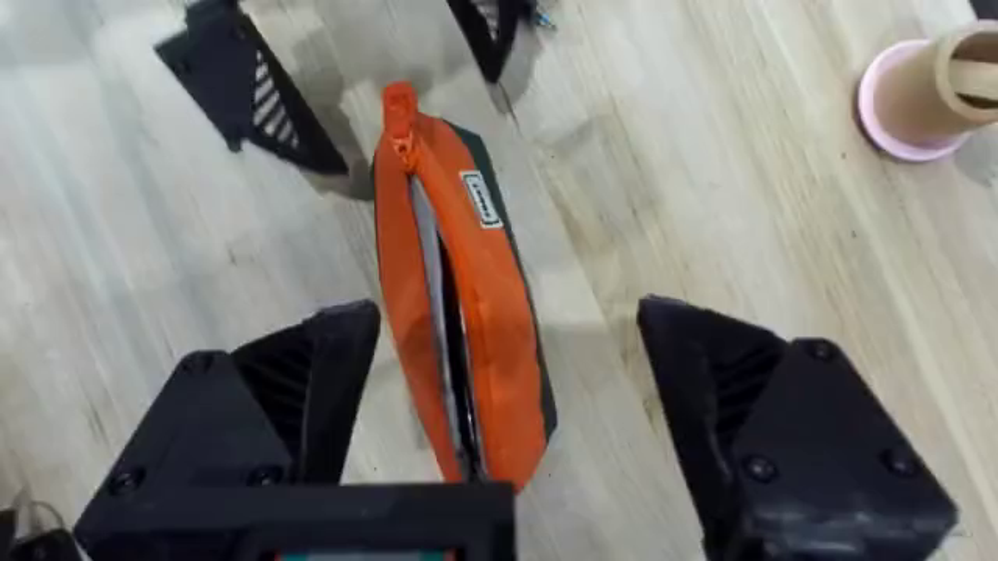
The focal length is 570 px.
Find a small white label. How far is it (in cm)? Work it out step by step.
Pixel: (490, 218)
Endpoints: (470, 172), (493, 228)
Apparent size = √((493 - 470)² + (228 - 172)²) = 61 px
Actual size ≈ 3.7 cm
Distance = focal length × actual size / apparent size = 570 × 3.7 / 61 = 34.6 cm
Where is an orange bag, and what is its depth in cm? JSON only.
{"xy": [459, 306], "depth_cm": 28.5}
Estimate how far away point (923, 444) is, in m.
0.38
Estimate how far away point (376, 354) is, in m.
0.38
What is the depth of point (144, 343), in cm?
38.1
